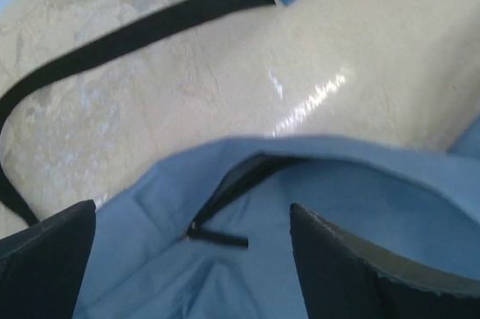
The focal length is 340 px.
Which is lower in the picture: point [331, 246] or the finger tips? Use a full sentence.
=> Point [331, 246] is lower in the picture.
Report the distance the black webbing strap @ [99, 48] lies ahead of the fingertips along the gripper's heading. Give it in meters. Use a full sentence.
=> The along-axis distance from the fingertips to the black webbing strap @ [99, 48] works out to 0.20 meters.
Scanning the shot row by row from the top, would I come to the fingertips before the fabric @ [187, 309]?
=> Yes.
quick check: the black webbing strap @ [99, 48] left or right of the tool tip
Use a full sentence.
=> With the gripper as reference, the black webbing strap @ [99, 48] sits to the left.
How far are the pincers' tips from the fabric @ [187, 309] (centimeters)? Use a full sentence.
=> From the fingertips, the distance to the fabric @ [187, 309] comes to 14 centimeters.
